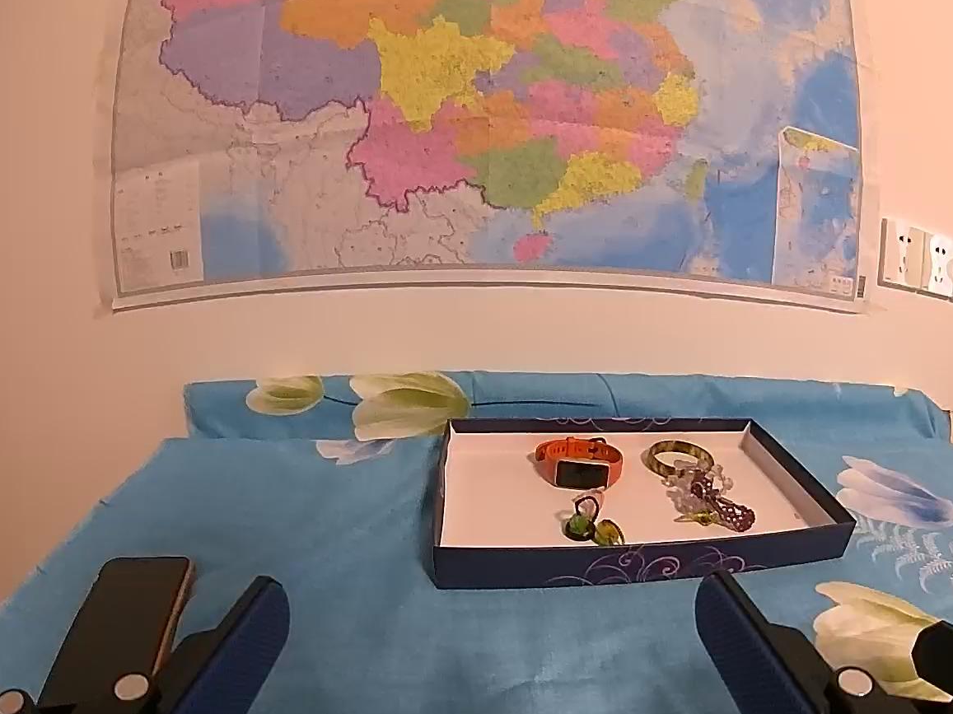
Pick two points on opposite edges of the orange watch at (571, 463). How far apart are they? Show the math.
Physical size ≈ 6.8 cm
Edges: (539, 463), (622, 463)
Apparent size = 622 - 539 = 83 px
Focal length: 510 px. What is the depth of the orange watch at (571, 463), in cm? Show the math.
Depth = focal length × physical size / apparent size = 510 × 6.8 / 83 = 41.8 cm
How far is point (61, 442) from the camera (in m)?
0.55
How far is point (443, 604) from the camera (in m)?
0.28
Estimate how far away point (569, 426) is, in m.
0.46
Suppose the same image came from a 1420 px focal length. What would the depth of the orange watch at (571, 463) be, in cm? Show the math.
Depth = focal length × physical size / apparent size = 1420 × 6.8 / 83 = 116.3 cm
